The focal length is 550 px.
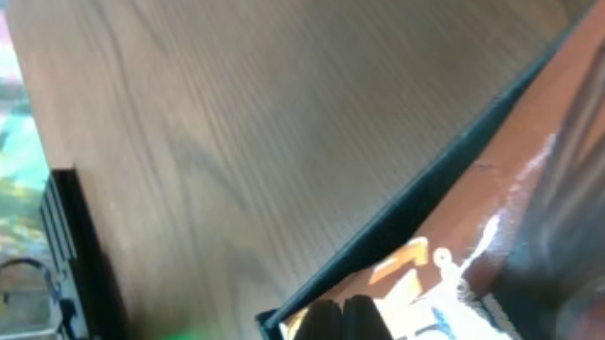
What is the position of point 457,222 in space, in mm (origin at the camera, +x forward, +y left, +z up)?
(116, -33, -11)

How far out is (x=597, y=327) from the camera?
8.7cm

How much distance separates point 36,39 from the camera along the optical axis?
661mm

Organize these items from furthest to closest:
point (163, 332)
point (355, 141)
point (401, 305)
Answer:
point (163, 332), point (355, 141), point (401, 305)

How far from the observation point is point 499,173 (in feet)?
0.351

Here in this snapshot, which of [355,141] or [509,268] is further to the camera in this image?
[355,141]

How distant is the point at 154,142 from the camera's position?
0.419 meters

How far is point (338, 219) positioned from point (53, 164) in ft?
1.473

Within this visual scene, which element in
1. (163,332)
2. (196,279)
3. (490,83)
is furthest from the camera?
(163,332)

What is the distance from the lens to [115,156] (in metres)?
0.477

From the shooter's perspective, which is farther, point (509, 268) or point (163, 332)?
point (163, 332)

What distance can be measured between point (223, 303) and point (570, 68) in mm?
291

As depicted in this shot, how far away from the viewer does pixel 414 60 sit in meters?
0.228

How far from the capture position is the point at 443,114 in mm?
217

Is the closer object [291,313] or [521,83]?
[521,83]

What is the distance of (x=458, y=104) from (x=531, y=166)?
116mm

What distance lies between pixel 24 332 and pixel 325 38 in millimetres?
368

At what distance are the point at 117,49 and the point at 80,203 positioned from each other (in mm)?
158

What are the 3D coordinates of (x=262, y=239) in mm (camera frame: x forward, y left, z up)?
(317, 22, -39)

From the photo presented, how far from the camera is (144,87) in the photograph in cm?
43.3

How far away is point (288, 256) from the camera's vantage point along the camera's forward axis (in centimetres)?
29.9

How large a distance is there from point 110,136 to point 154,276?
13.7cm

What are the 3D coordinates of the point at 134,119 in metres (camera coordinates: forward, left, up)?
(0.448, 0.135, 0.041)
